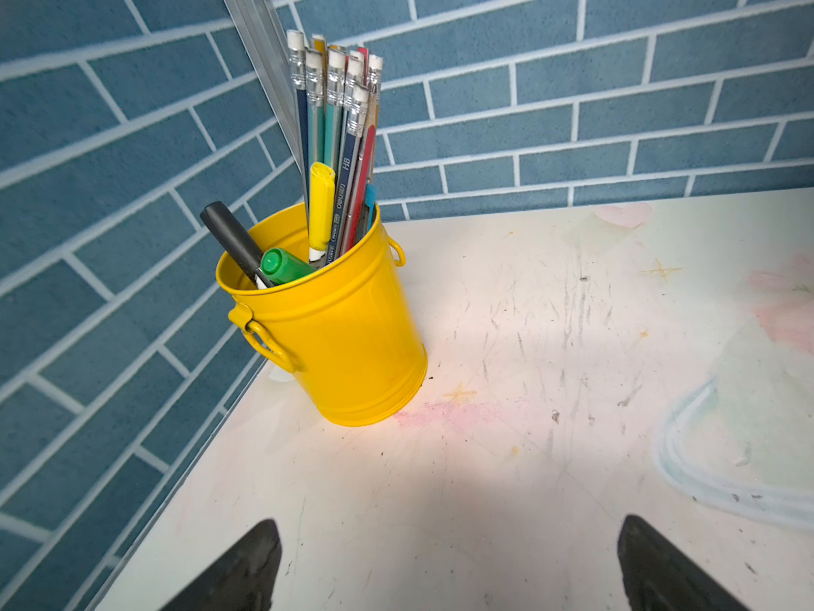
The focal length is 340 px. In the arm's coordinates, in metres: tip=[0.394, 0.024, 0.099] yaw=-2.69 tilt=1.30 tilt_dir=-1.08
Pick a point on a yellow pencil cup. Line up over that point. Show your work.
Yellow pencil cup: pixel (332, 323)
Spot straight below the gripper: (483, 603)
Offset right in the image ≈ -0.067 m
Offset up in the image ≈ 0.103 m
Image right, in the arm's axes = (cos(yaw), sin(yaw)) = (cos(-2.69), sin(-2.69)) = (-0.900, -0.436)
Image up, in the arm's axes = (-sin(yaw), cos(yaw)) = (0.436, -0.900)
Move = offset right × image right + offset up × image up = -0.067 × (-0.900, -0.436) + 0.103 × (0.436, -0.900) = (0.105, -0.063) m
New position = tip + move = (0.394, 0.024) + (0.105, -0.063) = (0.499, -0.039) m
Distance to move = √(0.105² + (-0.063)²) = 0.122 m
Lined up before moving (within 0.02 m)? 0.122 ≥ 0.02, so no
